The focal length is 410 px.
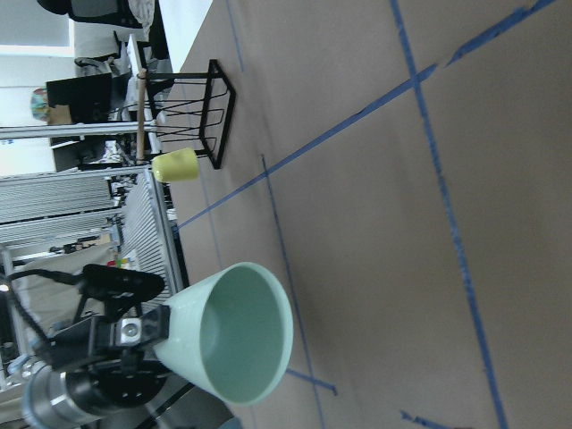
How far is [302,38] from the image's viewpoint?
2.036 ft

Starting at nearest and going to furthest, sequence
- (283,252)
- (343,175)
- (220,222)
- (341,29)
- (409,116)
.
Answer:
(409,116) < (341,29) < (343,175) < (283,252) < (220,222)

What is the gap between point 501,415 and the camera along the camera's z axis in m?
0.42

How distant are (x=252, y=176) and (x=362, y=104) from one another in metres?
0.38

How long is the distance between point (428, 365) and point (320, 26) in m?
0.47

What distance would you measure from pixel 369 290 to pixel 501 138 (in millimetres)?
282

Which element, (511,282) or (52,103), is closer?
(511,282)

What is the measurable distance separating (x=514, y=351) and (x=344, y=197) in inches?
11.28

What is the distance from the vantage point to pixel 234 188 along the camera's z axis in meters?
0.96

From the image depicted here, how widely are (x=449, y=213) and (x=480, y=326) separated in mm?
120

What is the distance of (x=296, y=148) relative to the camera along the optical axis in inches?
27.17

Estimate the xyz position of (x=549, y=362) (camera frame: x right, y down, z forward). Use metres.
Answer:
(0.232, 0.132, 0.364)

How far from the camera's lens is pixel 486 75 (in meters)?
0.37

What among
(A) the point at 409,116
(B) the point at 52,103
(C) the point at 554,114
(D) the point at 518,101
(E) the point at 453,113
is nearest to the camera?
(C) the point at 554,114

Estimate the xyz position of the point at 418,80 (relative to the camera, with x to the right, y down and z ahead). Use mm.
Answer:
(140, -141, 441)

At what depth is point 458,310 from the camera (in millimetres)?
443

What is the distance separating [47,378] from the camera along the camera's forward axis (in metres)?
0.40

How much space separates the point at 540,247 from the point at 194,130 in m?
0.96

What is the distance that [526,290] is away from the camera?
37.2 cm

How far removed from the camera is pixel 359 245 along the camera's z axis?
0.58 m

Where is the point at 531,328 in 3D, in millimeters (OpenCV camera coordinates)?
(221, 105, 374)

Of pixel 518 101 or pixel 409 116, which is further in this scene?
pixel 409 116

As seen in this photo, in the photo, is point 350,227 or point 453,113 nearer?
point 453,113
